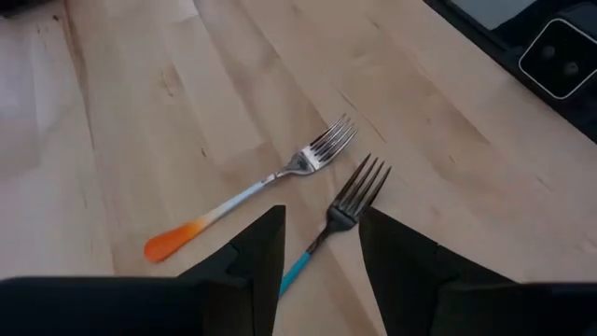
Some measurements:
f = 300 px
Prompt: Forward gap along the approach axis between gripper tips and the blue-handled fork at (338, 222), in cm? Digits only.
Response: 8.1

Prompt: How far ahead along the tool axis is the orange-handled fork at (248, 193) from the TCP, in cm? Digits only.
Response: 10.2

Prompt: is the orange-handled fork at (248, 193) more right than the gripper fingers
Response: no

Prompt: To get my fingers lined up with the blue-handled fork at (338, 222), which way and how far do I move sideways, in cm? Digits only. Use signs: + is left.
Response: -1.5

